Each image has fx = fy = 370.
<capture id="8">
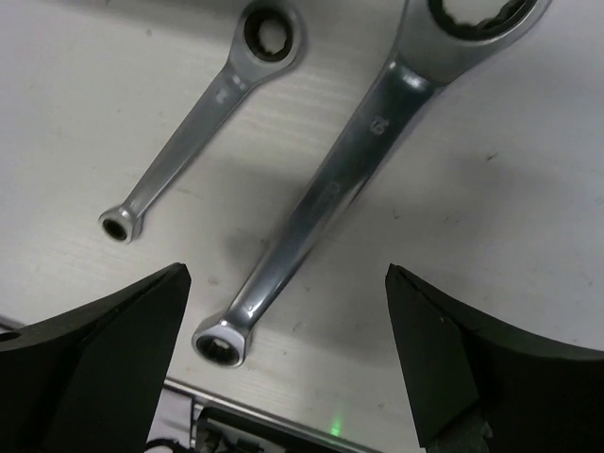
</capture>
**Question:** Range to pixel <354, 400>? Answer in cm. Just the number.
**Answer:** 22.2

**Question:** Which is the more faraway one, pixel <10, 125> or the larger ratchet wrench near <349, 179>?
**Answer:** pixel <10, 125>

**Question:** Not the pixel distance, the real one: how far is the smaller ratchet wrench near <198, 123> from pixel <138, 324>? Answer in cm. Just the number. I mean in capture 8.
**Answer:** 7.9

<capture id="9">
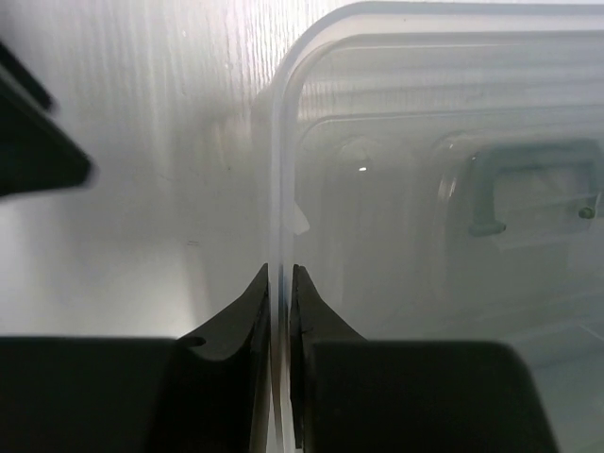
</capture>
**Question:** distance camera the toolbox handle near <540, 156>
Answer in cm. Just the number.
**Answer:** 29.0

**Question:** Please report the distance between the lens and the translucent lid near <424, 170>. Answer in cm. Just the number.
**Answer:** 25.7

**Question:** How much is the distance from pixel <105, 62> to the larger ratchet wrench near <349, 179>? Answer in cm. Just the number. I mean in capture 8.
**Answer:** 10.4

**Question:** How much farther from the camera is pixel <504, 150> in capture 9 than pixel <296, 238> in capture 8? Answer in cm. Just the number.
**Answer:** 11.9

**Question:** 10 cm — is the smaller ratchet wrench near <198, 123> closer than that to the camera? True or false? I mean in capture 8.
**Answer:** False.

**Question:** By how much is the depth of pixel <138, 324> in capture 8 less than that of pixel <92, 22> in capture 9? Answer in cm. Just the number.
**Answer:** 7.0

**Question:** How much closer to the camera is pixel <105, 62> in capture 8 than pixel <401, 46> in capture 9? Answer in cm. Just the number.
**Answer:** 9.6

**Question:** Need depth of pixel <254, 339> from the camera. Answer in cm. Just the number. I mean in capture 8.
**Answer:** 21.1

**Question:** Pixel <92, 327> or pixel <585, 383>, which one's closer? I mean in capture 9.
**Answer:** pixel <92, 327>

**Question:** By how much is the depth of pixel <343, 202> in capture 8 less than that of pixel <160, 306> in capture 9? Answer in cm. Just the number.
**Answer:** 8.0

